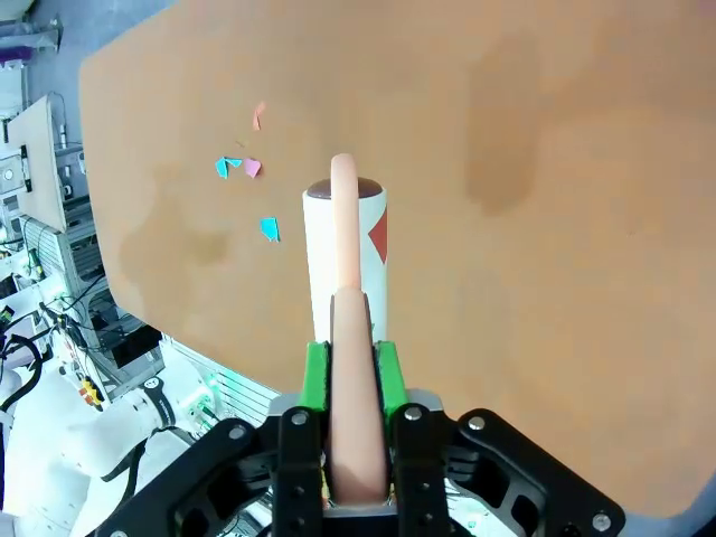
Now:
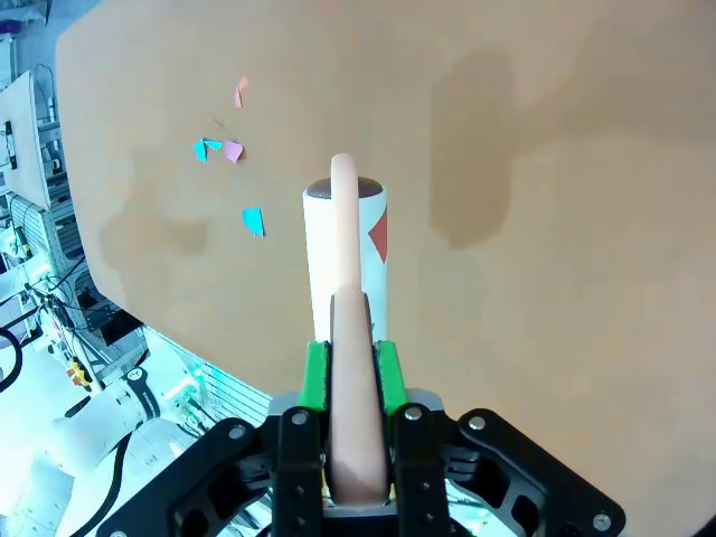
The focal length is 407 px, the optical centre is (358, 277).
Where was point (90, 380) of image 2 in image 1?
[102, 400]
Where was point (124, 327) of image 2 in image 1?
[135, 351]
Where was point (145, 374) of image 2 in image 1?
[162, 383]
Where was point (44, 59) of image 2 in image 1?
[55, 86]
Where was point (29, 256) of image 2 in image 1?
[42, 278]
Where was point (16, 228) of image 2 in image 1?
[30, 250]
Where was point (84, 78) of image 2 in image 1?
[108, 103]
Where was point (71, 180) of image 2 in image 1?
[91, 201]
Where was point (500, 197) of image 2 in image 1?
[479, 196]
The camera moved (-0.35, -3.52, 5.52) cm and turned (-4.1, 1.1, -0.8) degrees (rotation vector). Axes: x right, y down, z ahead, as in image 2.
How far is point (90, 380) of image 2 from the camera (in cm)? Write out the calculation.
Match in image 1: (102, 400)
Lens distortion: too large to triangulate
Estimated depth ~ 166.4 cm
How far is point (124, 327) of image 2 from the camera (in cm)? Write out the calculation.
Match in image 1: (135, 351)
Lens distortion: too large to triangulate
Estimated depth ~ 202.0 cm
